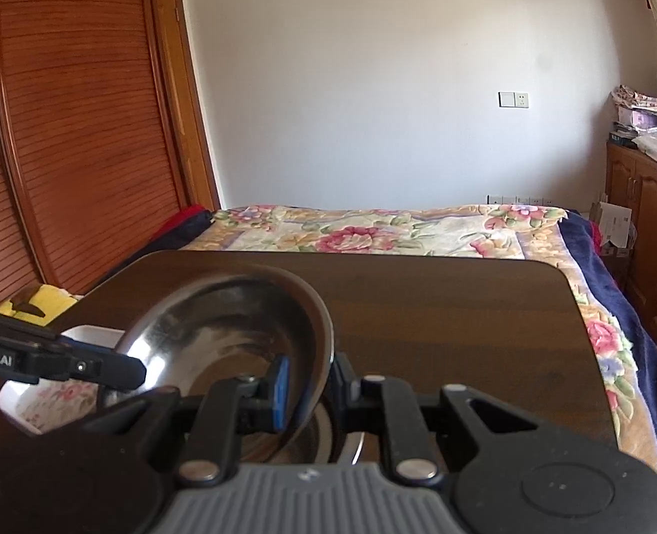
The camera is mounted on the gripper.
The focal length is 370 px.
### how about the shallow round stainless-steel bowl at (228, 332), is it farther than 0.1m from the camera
yes

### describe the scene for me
A black gripper is at a dark brown table with shiny metal bowls and a white tray at the left. Behind the table is a bed with a floral cover against a plain pale wall. There's reddish-brown slatted wood on the left and a wooden cabinet with things piled on top on the right.

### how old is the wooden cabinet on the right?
Can't tell its age from a photo.

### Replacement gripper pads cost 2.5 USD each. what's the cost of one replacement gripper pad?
One pad costs 2.5 USD.

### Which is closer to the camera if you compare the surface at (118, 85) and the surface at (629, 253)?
surface at (118, 85)

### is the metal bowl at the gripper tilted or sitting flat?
tilted up on its side

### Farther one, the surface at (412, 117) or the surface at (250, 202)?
surface at (250, 202)

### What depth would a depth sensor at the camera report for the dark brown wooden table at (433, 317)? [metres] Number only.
0.366

